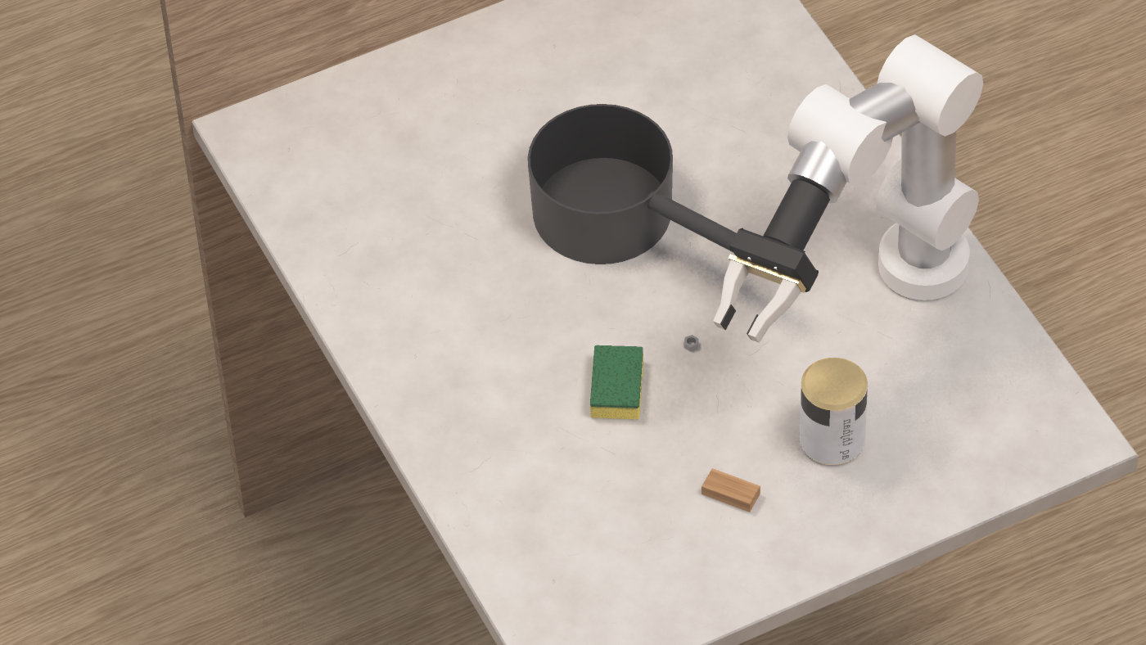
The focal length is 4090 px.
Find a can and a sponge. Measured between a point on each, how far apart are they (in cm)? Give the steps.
Can: at (833, 411), depth ≈ 451.9 cm
Sponge: at (616, 382), depth ≈ 464.9 cm
Offset in the image plane ≈ 24.0 cm
Depth offset = 464.9 - 451.9 = 13.0 cm
Straight-line distance = sqrt(offset in the image plane^2 + depth offset^2) = sqrt(24.0^2 + 13.0^2) = 27.3 cm
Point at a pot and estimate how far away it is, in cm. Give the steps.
Location: (607, 186)
Edges: (622, 107), (637, 256)
Span in the image = sqrt((637 - 622)^2 + (256 - 107)^2) = 150 px
Real span ≈ 18.2 cm
Depth = focal length * real span / span in the image = 4090 * 18.2 / 150 = 496.3 cm
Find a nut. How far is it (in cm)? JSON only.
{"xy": [691, 340], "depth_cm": 471.5}
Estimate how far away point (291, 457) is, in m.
5.535
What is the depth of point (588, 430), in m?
4.642
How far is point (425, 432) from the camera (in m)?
4.647
